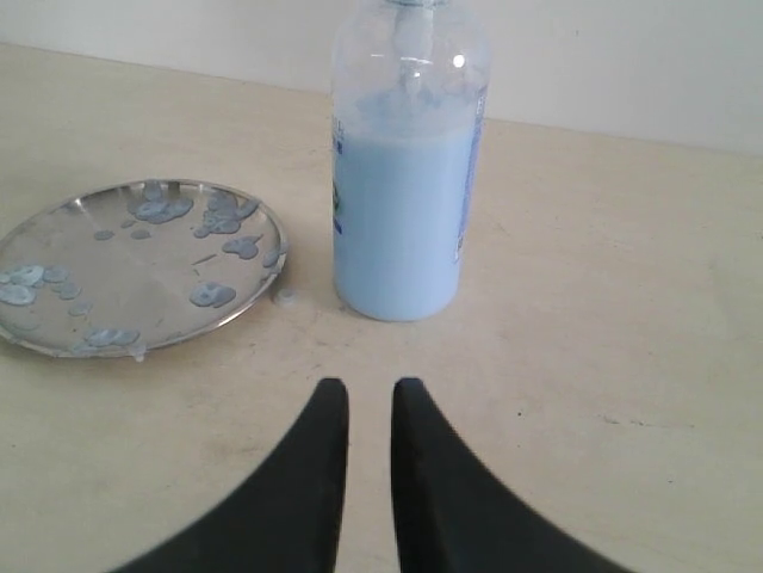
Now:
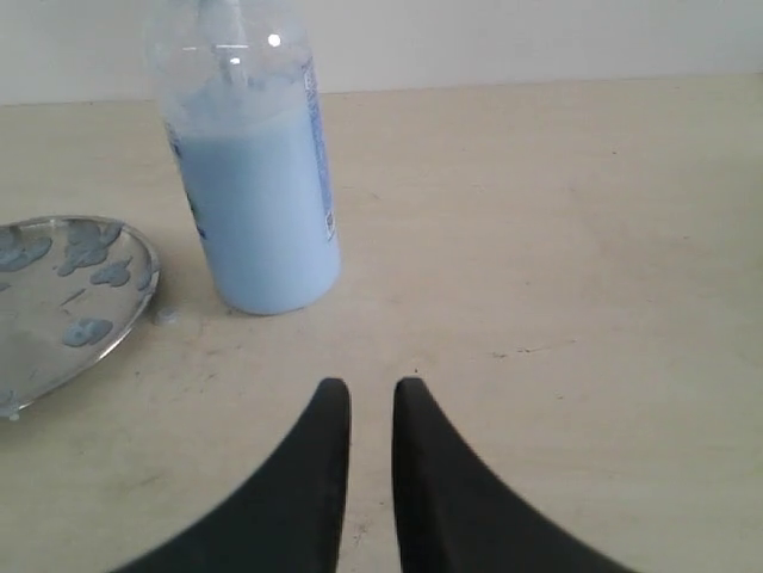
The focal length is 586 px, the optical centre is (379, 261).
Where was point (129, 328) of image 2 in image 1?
[252, 302]
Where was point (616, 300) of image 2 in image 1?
[747, 393]
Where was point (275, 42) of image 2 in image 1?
[459, 63]
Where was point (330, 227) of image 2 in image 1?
[459, 250]
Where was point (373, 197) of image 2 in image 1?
[499, 227]
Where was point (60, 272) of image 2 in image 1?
[196, 234]
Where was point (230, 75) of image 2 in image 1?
[406, 87]
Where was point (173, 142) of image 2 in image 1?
[337, 139]
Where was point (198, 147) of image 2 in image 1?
[361, 149]
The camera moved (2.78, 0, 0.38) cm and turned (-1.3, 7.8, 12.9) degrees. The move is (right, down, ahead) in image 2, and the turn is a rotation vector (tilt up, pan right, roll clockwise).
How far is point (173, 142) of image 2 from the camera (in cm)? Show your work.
In image 1: (337, 139)
Lens distortion: small
Corrected for the turn = (337, 139) rotated by (1.3, -7.8, -12.9) degrees = (227, 144)
Disparity in x = 227 - 173 = 54 px
Pixels from centre = 227 - 379 = -152 px
Depth = (focal length * move right - pixels from centre * move ahead) / disparity = (586 * 2.78 - (-152) * 0.38) / 54 = (1629.08 - (-57.76)) / 54 = 1686.84 / 54 = 31.2 cm
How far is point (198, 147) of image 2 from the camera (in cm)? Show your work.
In image 1: (361, 149)
Lens distortion: small
Corrected for the turn = (361, 149) rotated by (1.3, -7.8, -12.9) degrees = (254, 149)
Disparity in x = 254 - 198 = 56 px
Pixels from centre = 254 - 379 = -125 px
Depth = (focal length * move right - pixels from centre * move ahead) / disparity = (586 * 2.78 - (-125) * 0.38) / 56 = (1629.08 - (-47.5)) / 56 = 1676.58 / 56 = 29.9 cm
